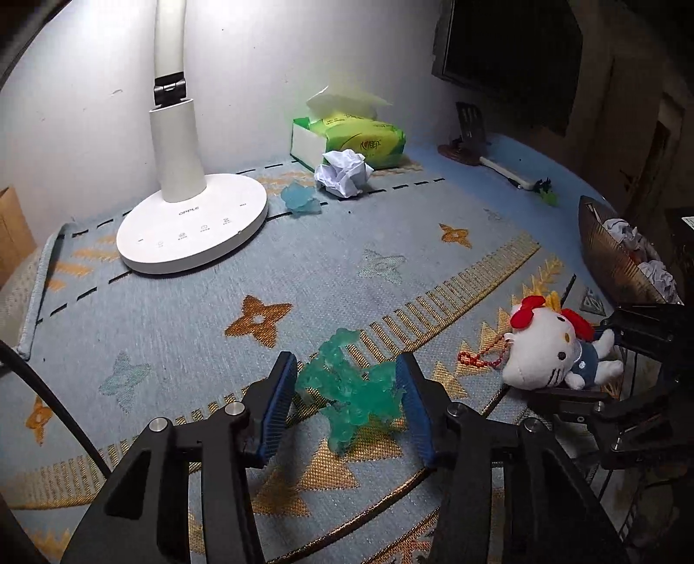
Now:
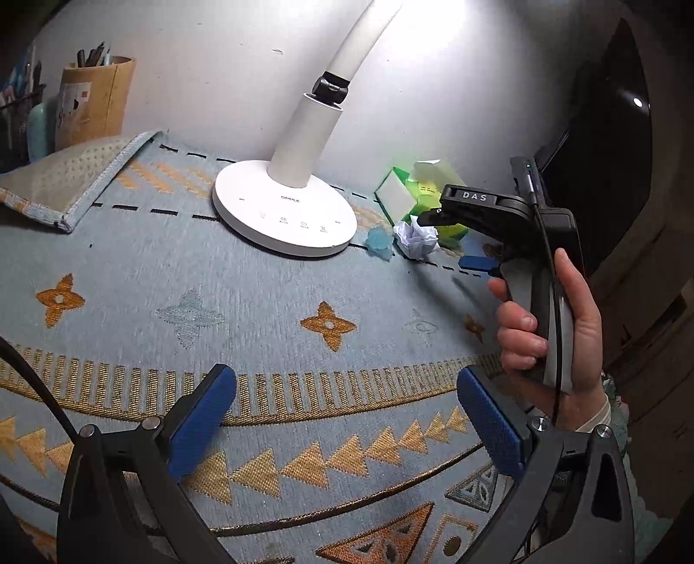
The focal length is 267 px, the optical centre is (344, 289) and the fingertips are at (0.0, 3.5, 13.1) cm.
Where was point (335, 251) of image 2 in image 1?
[249, 235]
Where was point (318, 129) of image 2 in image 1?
[180, 130]
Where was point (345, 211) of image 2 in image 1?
[251, 189]
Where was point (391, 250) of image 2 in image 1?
[318, 200]
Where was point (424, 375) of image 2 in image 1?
[402, 323]
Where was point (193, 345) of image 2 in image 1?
[133, 407]
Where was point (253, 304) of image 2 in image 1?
[174, 337]
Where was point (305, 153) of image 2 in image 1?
[183, 159]
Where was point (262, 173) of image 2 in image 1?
[158, 203]
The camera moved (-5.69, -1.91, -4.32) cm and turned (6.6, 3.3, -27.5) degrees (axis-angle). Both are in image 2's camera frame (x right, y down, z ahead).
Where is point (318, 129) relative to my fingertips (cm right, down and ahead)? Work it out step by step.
Match in image 1: (180, 130)
Lens distortion: too large to triangulate
Depth by eye ~ 22.8 cm
Right of the camera ~ -2.5 cm
Down from the camera ~ -15.8 cm
From the fingertips = (right, down, depth) - fingertips = (-2.5, -15.8, 22.8) - (0.0, 3.5, 13.1) = (-2.5, -19.3, 9.7) cm
If I closed now, would that point be between the fingertips? no
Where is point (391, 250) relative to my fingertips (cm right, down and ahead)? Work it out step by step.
Match in image 1: (318, 200)
Lens distortion: small
Corrected for the turn = (318, 200) rotated by (-6.6, -3.3, 27.5) degrees = (340, 226)
Disparity in x = 340 - 391 = -51 px
Pixels from centre = 340 - 344 = -4 px
Depth = (focal length * move right - pixels from centre * move ahead) / disparity = (267 * (-5.69) - (-4) * (-4.32)) / (-51) = (-1519.23 - 17.28) / (-51) = -1536.51 / (-51) = 30.1 cm
Right of the camera = (x - centre x) * depth / focal length = (391 - 344) * 30.1 / 267 = 5.3 cm
Down from the camera = (y - centre y) * depth / focal length = (250 - 289) * 30.1 / 267 = -4.4 cm
From the fingertips = (right, down, depth) - fingertips = (5.3, -4.4, 30.1) - (0.0, 3.5, 13.1) = (5.3, -7.9, 17.0) cm
If I closed now, would that point be between the fingertips? no
